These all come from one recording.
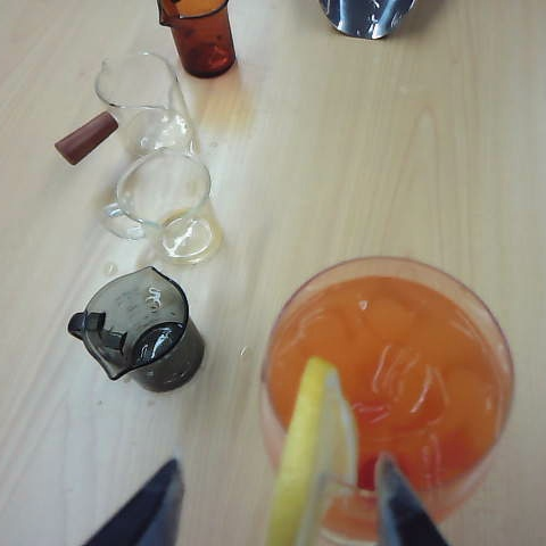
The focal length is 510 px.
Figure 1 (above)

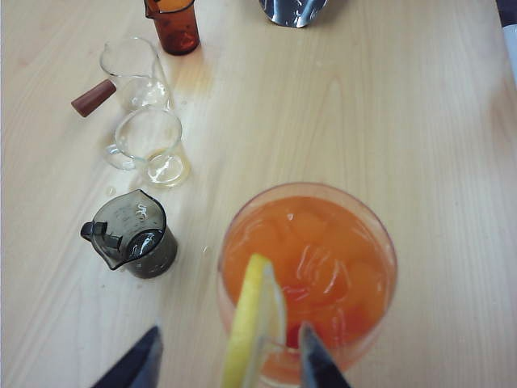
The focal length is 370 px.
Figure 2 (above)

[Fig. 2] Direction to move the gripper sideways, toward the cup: left.
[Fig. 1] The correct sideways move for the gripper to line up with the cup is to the left.
